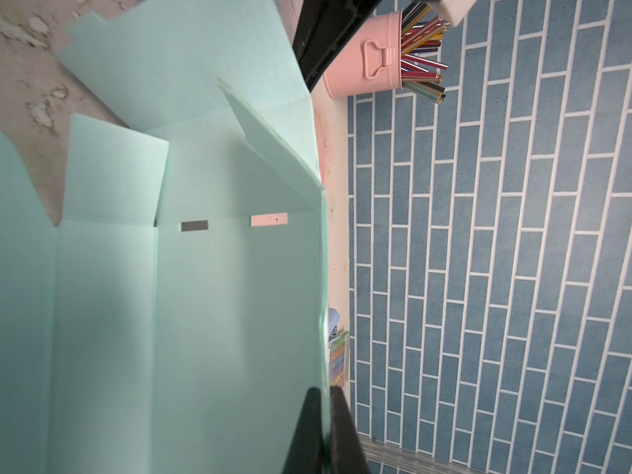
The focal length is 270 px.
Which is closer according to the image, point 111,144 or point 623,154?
point 111,144

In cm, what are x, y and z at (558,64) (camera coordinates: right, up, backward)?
(41.7, 27.8, -46.2)

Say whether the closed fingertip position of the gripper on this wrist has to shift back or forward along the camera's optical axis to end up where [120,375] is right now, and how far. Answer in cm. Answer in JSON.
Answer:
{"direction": "forward", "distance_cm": 3.6}

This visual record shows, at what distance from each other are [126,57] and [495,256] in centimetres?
63.0

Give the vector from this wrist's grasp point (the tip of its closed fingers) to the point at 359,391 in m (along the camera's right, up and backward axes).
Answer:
(0.121, -0.347, -0.631)

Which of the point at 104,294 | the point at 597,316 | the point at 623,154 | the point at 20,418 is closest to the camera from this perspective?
the point at 20,418

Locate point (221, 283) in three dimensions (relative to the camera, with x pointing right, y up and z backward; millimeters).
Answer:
(-45, -21, -129)

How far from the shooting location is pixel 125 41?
0.378 feet

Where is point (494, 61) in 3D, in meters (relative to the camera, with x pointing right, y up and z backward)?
(0.328, 0.300, -0.495)

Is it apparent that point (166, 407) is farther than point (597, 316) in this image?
No

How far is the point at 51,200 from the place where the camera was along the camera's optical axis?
12.0 centimetres

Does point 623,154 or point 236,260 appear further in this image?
point 623,154

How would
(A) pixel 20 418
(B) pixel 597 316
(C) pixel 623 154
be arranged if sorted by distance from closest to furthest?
(A) pixel 20 418, (C) pixel 623 154, (B) pixel 597 316

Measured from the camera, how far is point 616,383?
0.50 m

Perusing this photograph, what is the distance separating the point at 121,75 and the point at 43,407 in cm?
13.3

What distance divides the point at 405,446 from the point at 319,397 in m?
0.82

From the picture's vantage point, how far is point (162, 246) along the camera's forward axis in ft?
0.47

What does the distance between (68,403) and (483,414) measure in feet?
2.56

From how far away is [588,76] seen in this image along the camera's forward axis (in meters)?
0.45

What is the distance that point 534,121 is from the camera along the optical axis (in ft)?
1.59

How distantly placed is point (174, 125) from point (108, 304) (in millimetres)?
89

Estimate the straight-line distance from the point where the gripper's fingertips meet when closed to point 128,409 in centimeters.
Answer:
10.2

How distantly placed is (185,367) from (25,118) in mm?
120

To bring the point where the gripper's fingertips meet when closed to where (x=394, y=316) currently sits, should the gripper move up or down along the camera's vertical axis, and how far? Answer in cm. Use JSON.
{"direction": "down", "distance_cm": 13.0}

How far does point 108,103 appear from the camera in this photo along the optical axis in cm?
13.7

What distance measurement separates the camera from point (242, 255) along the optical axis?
0.415 ft

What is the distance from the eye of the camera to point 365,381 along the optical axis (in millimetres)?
711
